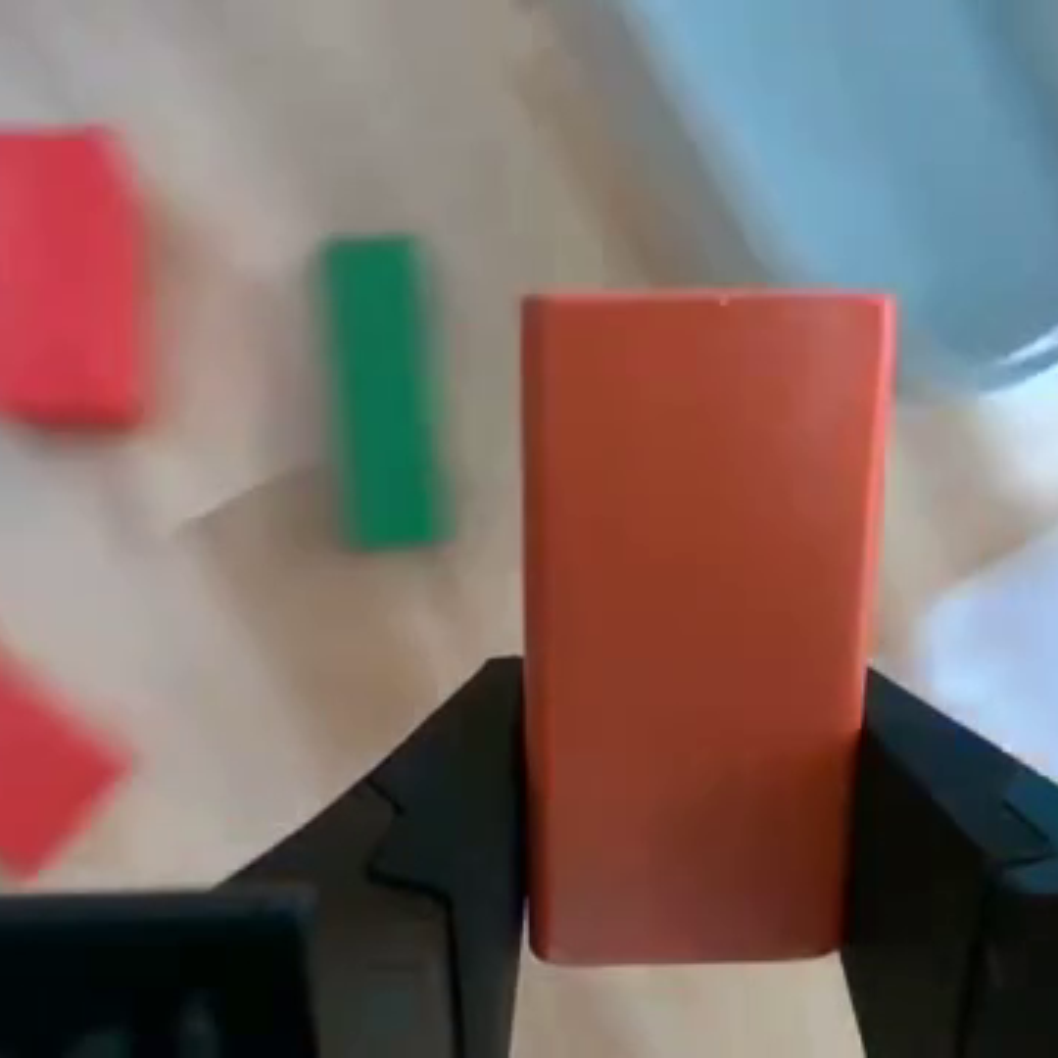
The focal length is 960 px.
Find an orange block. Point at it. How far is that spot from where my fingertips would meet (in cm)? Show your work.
Where the fingertips would meet: at (668, 693), depth ≈ 10.9 cm
Orange block: at (703, 615), depth ≈ 7.7 cm
Ahead = object depth - fingertip depth = 7.7 - 10.9 = -3.2 cm
Right of the fingertips ≈ 0.0 cm
Down from the fingertips ≈ -1.2 cm
Total distance = √(ahead² + right² + down²) = √((-3.2)² + 0.0² + (-1.2)²) = 3.4 cm
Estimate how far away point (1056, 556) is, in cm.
28.9
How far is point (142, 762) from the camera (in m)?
0.226
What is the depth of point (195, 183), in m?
0.239
